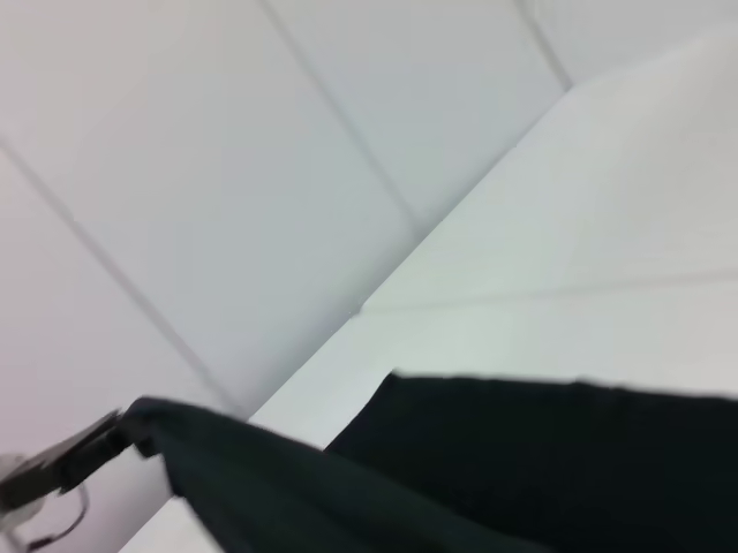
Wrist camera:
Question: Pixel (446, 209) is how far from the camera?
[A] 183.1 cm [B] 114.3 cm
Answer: B

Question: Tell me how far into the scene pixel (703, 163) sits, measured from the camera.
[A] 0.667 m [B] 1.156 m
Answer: A

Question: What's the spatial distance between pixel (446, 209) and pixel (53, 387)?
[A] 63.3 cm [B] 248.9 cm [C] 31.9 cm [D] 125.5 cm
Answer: A

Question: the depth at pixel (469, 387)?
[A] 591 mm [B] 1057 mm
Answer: A

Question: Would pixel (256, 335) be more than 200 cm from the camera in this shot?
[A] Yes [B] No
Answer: B

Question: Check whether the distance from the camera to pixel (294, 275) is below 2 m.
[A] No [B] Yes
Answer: B

